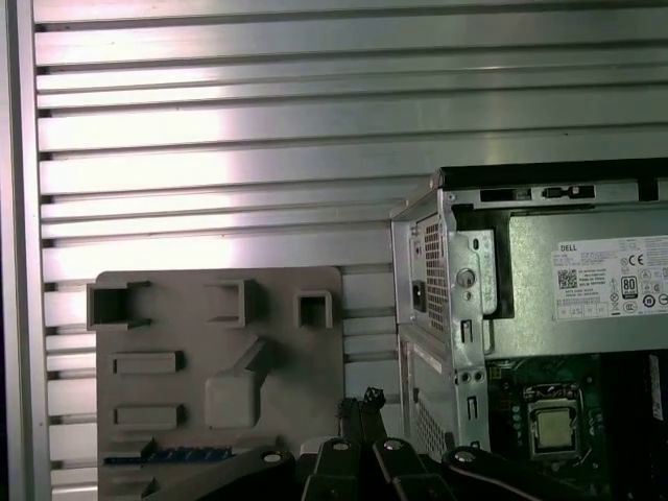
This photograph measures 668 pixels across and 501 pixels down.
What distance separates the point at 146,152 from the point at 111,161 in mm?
33

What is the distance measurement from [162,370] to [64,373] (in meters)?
0.097

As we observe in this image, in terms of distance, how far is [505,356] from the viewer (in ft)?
0.717

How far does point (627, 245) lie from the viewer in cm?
22.2

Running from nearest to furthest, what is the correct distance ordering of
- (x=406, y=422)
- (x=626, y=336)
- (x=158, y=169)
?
1. (x=626, y=336)
2. (x=406, y=422)
3. (x=158, y=169)

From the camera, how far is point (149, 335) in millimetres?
363

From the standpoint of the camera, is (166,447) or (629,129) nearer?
(166,447)

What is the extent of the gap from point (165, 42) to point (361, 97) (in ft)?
0.617

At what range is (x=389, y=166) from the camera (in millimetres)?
378

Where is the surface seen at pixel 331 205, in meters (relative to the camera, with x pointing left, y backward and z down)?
(0.002, -0.376, -0.045)

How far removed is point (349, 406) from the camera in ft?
0.541

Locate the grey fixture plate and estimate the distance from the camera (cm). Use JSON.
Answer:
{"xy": [179, 335], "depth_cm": 36.4}

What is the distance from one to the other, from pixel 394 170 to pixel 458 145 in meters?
0.065

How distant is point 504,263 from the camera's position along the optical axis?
210mm

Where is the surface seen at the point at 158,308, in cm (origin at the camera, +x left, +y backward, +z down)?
(15.6, -36.4, 4.7)

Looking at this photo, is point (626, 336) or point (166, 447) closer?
point (626, 336)

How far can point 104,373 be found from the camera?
0.361 meters

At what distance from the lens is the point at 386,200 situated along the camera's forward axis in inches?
14.84
